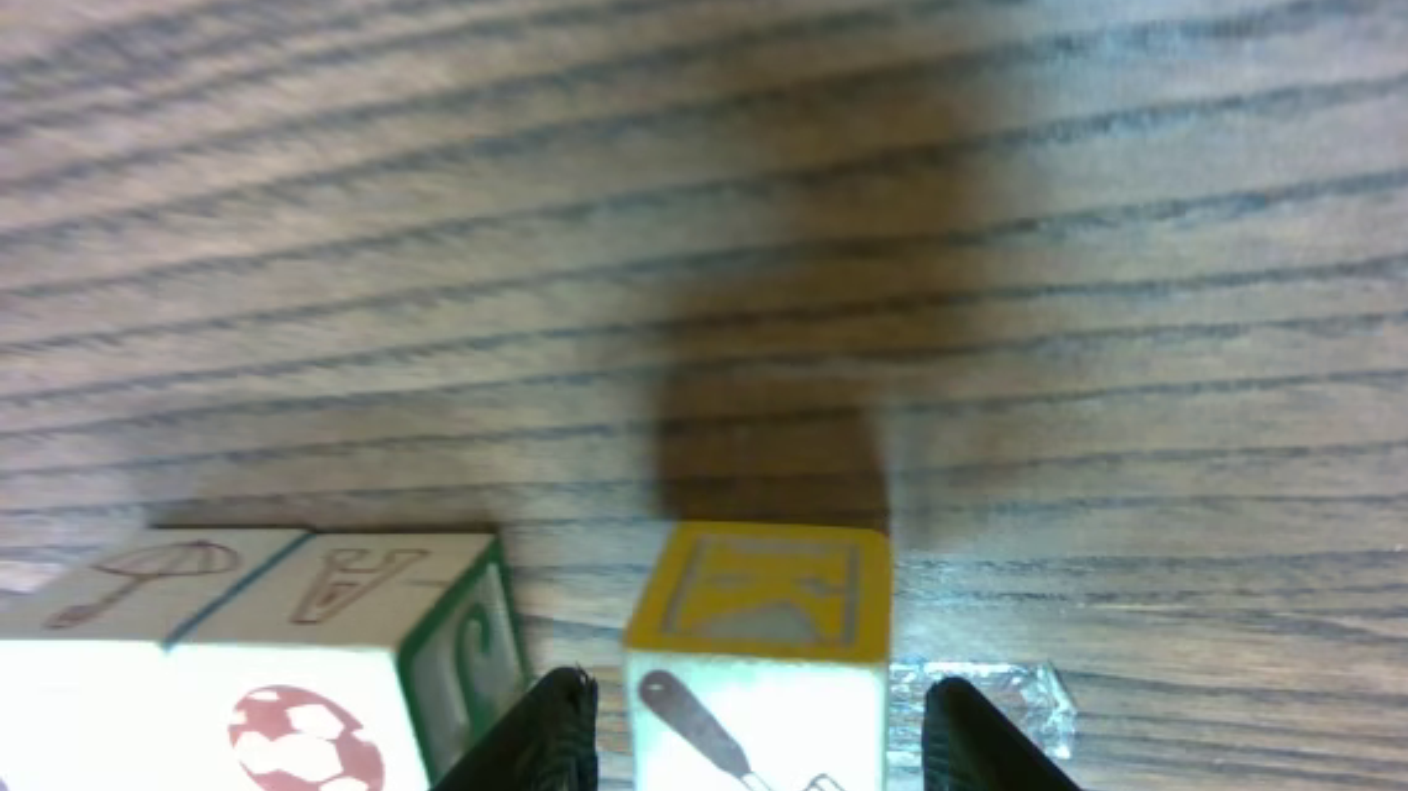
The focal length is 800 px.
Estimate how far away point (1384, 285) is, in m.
0.09
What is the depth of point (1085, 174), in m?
0.09
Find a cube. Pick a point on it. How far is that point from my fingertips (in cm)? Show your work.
Where the fingertips would meet: at (781, 716), depth ≈ 9.5 cm
Cube: at (759, 621), depth ≈ 9.3 cm
Forward = object depth − fingertip depth = 9.3 − 9.5 = -0.2 cm
Right of the fingertips ≈ -0.3 cm
Down from the fingertips ≈ -1.2 cm
Total distance = √(forward² + right² + down²) = √((-0.2)² + (-0.3)² + (-1.2)²) = 1.3 cm
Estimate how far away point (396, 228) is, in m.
0.10
